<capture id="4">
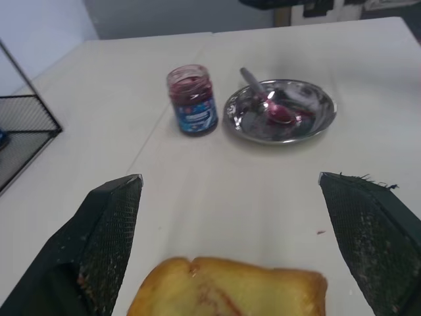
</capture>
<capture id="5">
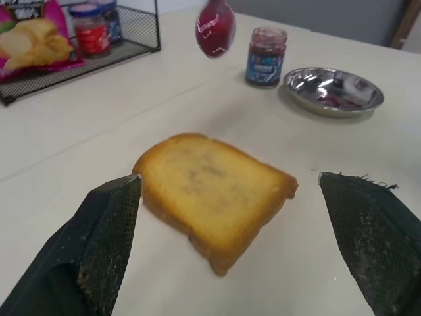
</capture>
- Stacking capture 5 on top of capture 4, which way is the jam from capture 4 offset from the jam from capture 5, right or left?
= left
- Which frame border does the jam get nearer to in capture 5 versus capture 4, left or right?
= right
